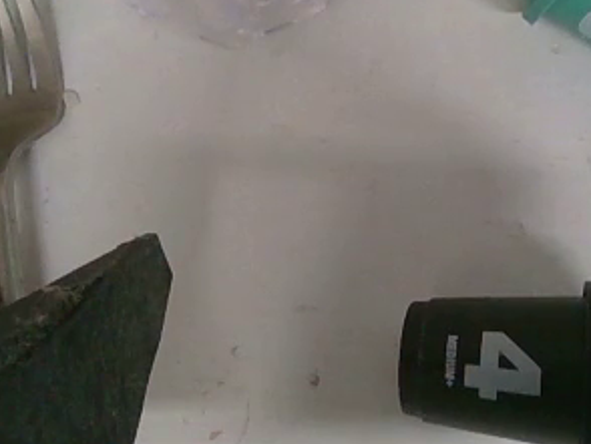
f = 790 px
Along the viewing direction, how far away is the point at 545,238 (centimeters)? 17.7
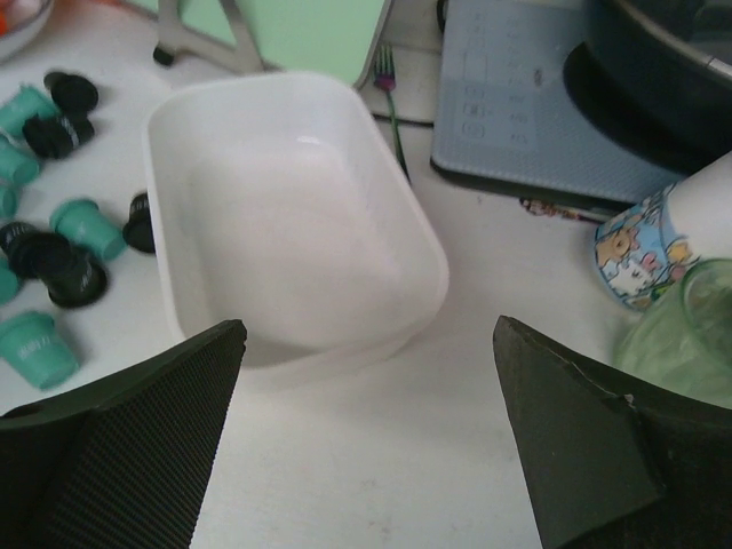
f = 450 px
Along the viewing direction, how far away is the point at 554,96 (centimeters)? 39.8
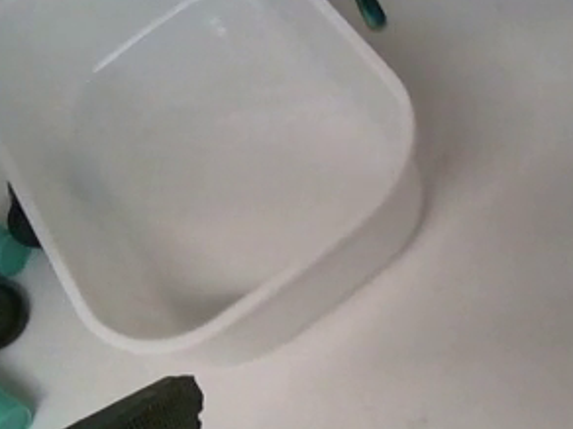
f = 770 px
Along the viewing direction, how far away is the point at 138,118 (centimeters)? 45.2
